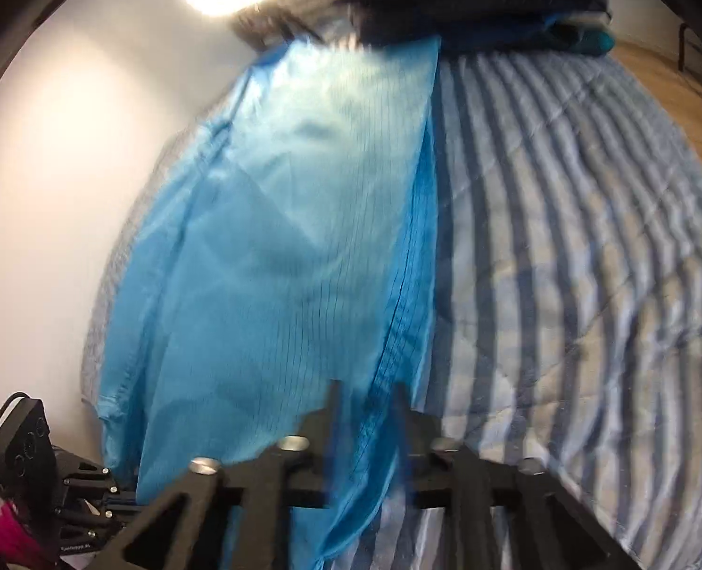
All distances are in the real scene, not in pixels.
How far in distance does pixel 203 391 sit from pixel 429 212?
208 millimetres

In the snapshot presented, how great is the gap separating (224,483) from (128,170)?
78.8 cm

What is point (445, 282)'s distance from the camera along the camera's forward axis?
0.515 ft

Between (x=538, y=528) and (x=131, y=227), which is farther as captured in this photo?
(x=131, y=227)

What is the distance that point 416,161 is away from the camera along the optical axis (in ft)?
0.631

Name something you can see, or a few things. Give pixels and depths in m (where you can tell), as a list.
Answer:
- blue-and-white striped quilt (573, 267): 0.119 m
- large light-blue pinstriped garment (275, 250)

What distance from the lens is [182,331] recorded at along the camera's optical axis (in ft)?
0.739

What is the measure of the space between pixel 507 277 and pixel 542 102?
0.172 metres

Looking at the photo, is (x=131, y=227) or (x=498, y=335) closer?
(x=498, y=335)

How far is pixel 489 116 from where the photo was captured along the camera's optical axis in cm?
18.6

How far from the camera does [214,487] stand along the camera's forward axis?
0.182 ft

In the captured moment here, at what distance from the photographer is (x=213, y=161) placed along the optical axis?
1.122ft

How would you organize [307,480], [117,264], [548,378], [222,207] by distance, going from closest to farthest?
[307,480] < [548,378] < [222,207] < [117,264]

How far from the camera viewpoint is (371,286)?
17.0 cm

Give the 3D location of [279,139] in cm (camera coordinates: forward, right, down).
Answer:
(29.4, -8.1, -16.6)

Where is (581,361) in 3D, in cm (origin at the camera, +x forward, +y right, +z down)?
(10.3, 10.9, 3.3)

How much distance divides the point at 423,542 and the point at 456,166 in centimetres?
23.4

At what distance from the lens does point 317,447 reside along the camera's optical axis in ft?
0.251
